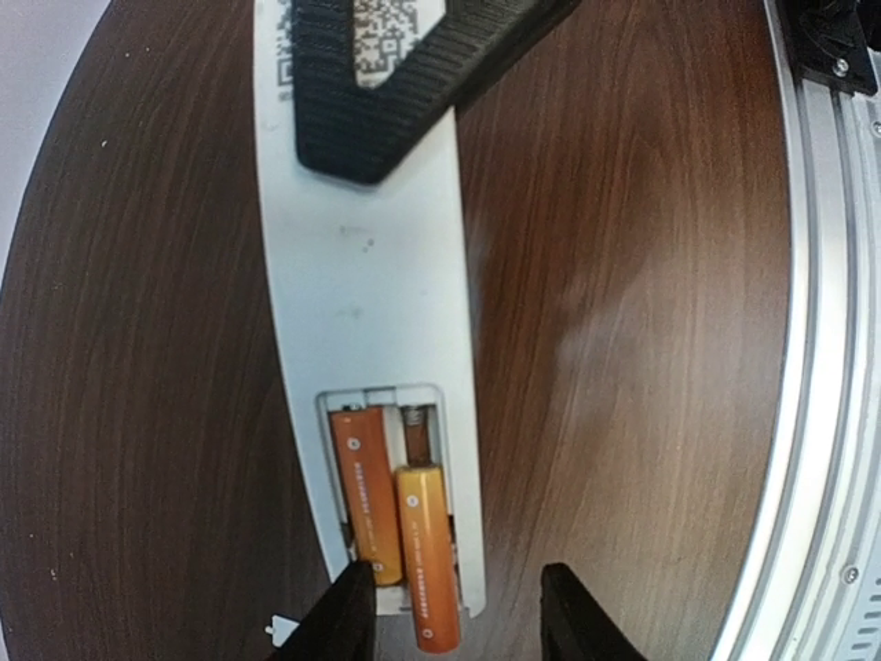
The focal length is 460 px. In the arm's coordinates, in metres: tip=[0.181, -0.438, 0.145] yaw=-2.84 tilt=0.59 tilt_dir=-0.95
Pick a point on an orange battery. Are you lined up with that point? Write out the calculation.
Orange battery: at (359, 430)
Spot straight below the gripper: (457, 584)
Error right in the picture ≈ -0.015 m
Error up in the picture ≈ 0.035 m
Picture right, in the arm's axes = (cos(yaw), sin(yaw)) = (cos(-2.84), sin(-2.84)) = (-0.955, -0.297)
Picture up, in the arm's axes = (-sin(yaw), cos(yaw)) = (0.297, -0.955)
Move = error right × picture right + error up × picture up = -0.015 × (-0.955, -0.297) + 0.035 × (0.297, -0.955) = (0.025, -0.029) m
Target = tip + move = (0.181, -0.438) + (0.025, -0.029) = (0.206, -0.467) m
Length of the move = √(0.025² + (-0.029)²) = 0.038 m
Lined up (within 0.02 m)? 0.038 ≥ 0.02, so no
